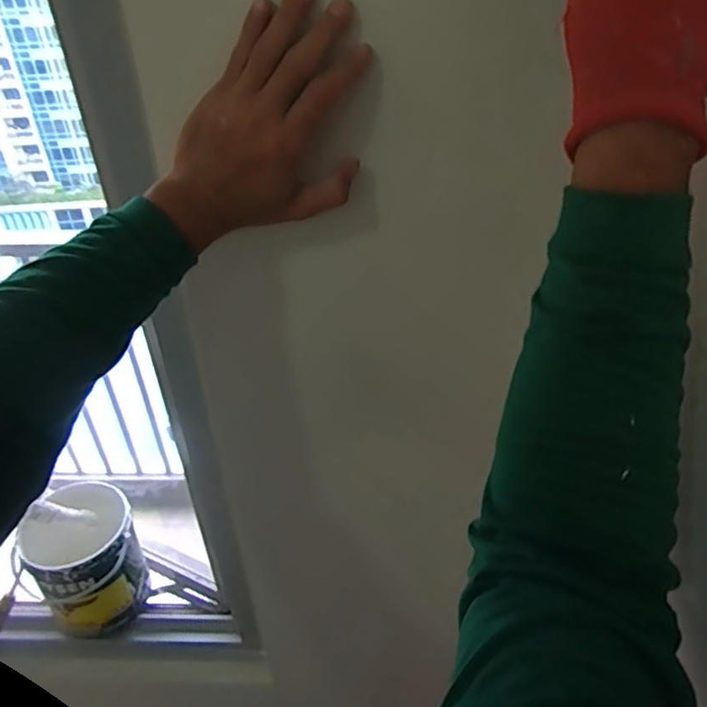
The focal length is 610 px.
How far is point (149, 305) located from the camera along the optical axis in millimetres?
436

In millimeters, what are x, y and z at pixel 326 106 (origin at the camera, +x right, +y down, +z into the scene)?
(-19, -173, 426)

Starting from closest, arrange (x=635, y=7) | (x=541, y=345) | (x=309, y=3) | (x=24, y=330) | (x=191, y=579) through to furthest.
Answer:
(x=635, y=7), (x=541, y=345), (x=24, y=330), (x=309, y=3), (x=191, y=579)

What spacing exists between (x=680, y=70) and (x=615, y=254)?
3.27 inches

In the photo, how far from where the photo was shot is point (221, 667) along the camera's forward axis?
107.2 centimetres

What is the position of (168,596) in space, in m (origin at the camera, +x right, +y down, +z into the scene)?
(-0.342, 0.449, 1.130)

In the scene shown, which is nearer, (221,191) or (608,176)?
(608,176)

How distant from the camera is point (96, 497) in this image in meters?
1.034

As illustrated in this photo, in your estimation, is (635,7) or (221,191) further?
(221,191)

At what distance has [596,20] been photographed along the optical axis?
27.6 centimetres

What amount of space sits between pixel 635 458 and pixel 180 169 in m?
0.356

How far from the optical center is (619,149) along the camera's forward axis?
0.899 feet

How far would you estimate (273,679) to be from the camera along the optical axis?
1.053 metres

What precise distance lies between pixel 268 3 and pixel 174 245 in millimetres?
173

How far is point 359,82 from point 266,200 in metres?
0.106

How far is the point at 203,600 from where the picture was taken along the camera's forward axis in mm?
1126

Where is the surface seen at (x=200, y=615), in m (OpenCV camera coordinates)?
(-0.274, 0.469, 1.095)

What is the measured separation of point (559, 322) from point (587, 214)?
5.6cm

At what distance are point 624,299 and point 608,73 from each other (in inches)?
4.02

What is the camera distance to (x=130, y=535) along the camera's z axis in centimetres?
98.9

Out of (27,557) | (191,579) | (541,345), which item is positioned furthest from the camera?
(191,579)

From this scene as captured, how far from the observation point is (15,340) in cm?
36.3

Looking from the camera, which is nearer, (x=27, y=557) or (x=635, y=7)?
(x=635, y=7)
